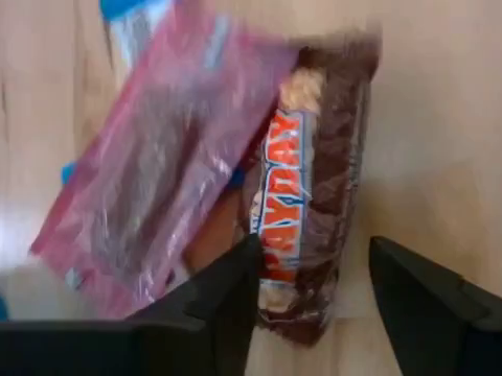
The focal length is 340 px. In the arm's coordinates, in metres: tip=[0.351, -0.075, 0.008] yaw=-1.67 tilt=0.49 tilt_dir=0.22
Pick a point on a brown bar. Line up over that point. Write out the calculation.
Brown bar: pixel (307, 179)
Where the gripper would land: (316, 250)
Error right in the image ≈ -0.001 m
Error up in the image ≈ 0.022 m
Image right, in the arm's axes = (cos(yaw), sin(yaw)) = (cos(-1.67), sin(-1.67)) = (-0.099, -0.995)
Image up, in the arm's axes = (-sin(yaw), cos(yaw)) = (0.995, -0.099)
Move = error right × image right + error up × image up = -0.001 × (-0.099, -0.995) + 0.022 × (0.995, -0.099) = (0.022, -0.001) m
Goal = tip + move = (0.351, -0.075) + (0.022, -0.001) = (0.373, -0.076) m
Length of the move = √(0.022² + (-0.001)²) = 0.022 m
Lined up before moving (within 0.02 m)? 0.022 ≥ 0.02, so no
